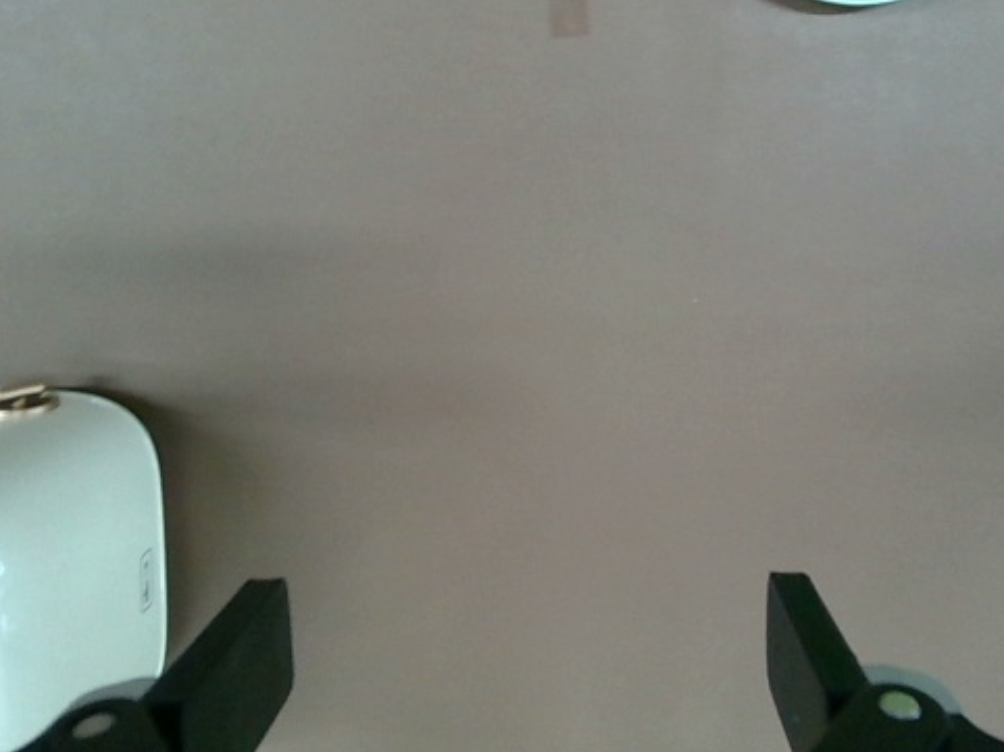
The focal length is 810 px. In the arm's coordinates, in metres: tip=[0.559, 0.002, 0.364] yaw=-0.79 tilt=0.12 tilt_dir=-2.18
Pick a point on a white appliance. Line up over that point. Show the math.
White appliance: pixel (34, 567)
Going straight down, the gripper lands at: (554, 265)
Error right in the image ~ -0.270 m
Error up in the image ~ -0.129 m
Image right, in the arm's axes = (cos(yaw), sin(yaw)) = (cos(-0.79), sin(-0.79)) = (0.704, -0.710)
Image up, in the arm's axes = (-sin(yaw), cos(yaw)) = (0.710, 0.704)
Move = error right * image right + error up * image up = -0.270 * (0.704, -0.710) + (-0.129) * (0.710, 0.704) = (-0.282, 0.101) m
New position = tip + move = (0.559, 0.002) + (-0.282, 0.101) = (0.277, 0.103) m
Length of the move = sqrt((-0.282)**2 + 0.101**2) = 0.300 m
Lined up before moving (within 0.02 m)? 0.300 >= 0.02, so no
